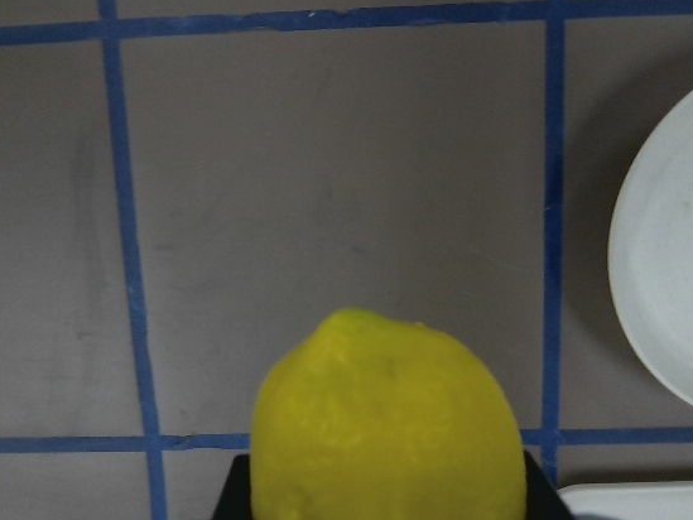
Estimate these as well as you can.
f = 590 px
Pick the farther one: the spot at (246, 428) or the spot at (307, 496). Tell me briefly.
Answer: I'd go with the spot at (246, 428).
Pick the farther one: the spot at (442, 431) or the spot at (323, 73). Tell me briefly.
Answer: I'd go with the spot at (323, 73).
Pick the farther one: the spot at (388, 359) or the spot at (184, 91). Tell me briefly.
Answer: I'd go with the spot at (184, 91).
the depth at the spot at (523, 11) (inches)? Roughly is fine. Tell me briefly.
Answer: About 12in.
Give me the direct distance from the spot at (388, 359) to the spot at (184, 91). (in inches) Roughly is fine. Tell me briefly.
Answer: 10in or so.
